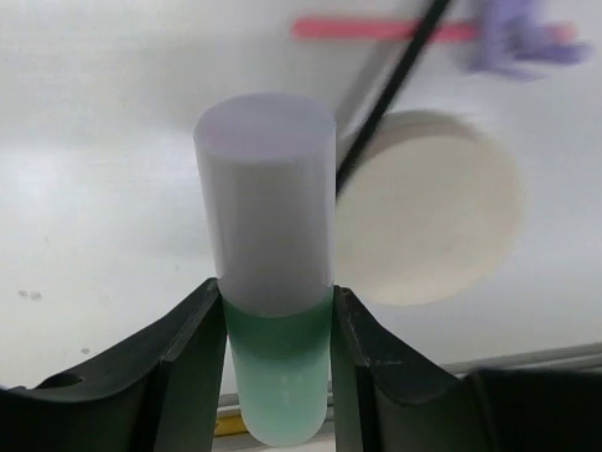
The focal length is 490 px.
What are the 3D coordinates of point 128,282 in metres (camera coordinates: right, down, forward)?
(-0.078, 0.026, 0.217)

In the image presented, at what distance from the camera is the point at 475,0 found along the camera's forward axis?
0.564 ft

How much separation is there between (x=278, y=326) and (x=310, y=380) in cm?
2.9

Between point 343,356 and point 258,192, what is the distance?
0.039 metres

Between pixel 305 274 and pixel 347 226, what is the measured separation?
8.4 centimetres

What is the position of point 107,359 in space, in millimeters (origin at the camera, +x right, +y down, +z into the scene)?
(-34, 24, 85)

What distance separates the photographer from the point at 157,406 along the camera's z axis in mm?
75

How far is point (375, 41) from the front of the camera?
17.8 centimetres

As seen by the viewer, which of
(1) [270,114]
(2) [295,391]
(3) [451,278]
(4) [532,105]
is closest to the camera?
(1) [270,114]

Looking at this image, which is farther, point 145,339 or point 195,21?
point 195,21

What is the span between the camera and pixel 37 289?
0.211 metres

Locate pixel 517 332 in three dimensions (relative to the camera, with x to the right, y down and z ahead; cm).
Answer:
(12.3, 6.1, 27.4)

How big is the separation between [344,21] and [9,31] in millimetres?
112

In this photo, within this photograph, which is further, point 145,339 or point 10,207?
point 10,207

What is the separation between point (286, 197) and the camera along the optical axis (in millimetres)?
106

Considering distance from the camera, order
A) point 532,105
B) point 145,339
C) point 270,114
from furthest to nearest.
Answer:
1. point 532,105
2. point 270,114
3. point 145,339

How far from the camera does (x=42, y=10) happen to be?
0.515 feet

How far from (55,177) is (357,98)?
0.395 ft

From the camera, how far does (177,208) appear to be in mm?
201

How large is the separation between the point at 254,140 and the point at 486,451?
8.3 centimetres

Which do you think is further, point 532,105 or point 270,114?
point 532,105

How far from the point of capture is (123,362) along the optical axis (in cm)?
8.4

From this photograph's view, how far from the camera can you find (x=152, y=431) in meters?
0.073
